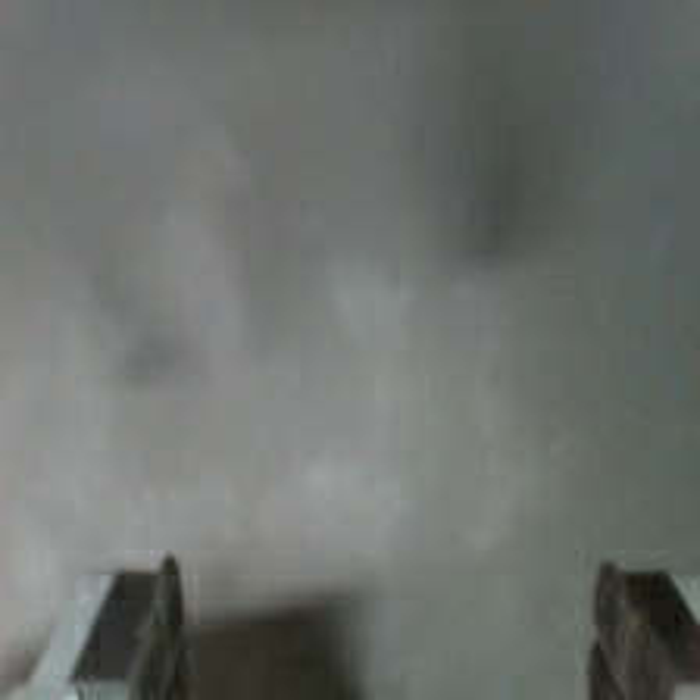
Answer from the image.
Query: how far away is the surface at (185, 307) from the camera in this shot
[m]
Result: Close to 0.094 m.
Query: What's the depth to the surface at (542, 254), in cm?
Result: About 10.3 cm from the camera.
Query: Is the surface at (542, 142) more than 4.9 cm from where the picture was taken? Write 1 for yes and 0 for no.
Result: 1
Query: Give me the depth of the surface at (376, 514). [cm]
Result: 11.5 cm.
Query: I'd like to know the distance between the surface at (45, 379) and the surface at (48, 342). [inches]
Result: roughly 0.2 in
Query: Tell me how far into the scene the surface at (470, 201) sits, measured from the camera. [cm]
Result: I'd say 9.7 cm.
